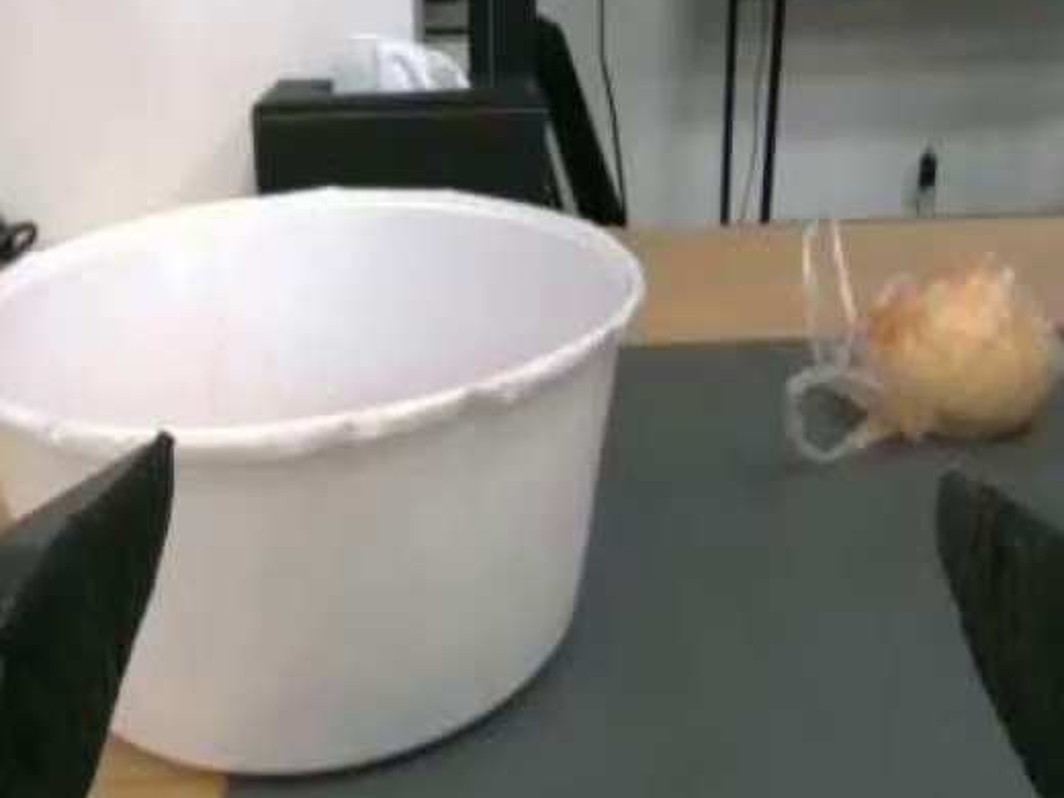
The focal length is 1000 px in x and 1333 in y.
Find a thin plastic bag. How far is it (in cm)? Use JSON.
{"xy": [956, 357], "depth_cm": 45.5}
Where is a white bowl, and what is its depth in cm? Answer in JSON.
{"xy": [375, 371], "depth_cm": 43.5}
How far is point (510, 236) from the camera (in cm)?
40.9
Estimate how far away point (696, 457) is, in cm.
45.9
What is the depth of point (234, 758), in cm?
28.4
